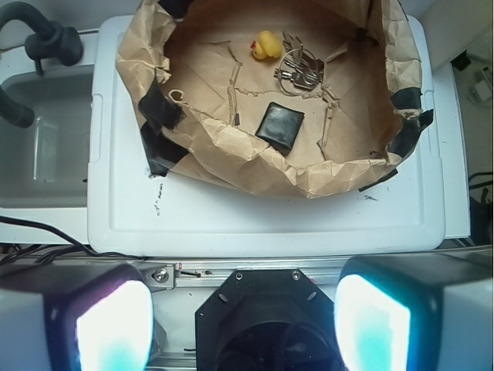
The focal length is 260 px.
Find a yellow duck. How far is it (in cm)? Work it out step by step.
Location: (268, 46)
Opposite edges: (251, 45), (281, 43)
Apparent size = sqrt((281 - 251)^2 + (45 - 43)^2) = 30 px
Real size: about 3.5 cm
Depth = focal length * real size / apparent size = 260 * 3.5 / 30 = 30.3 cm
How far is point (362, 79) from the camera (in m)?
0.292
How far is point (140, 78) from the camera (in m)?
0.192
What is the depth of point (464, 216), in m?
0.278
